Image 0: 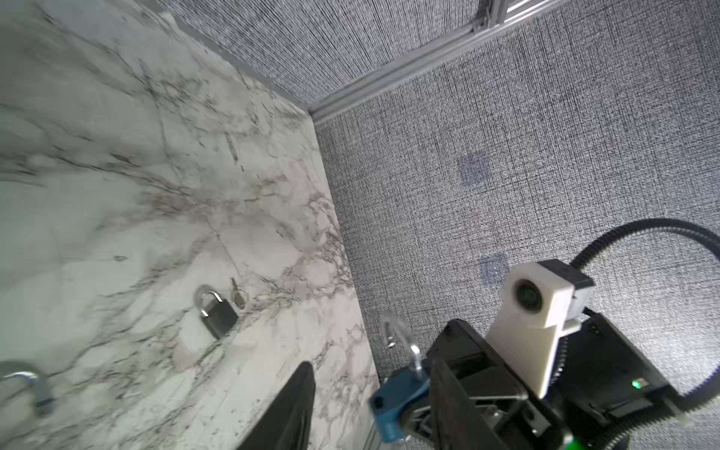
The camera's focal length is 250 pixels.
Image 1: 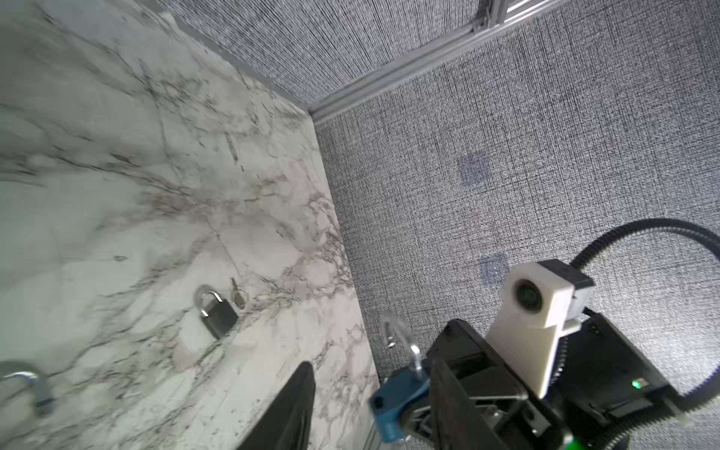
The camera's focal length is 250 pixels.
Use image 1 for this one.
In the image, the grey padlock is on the left.
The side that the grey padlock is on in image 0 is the left.
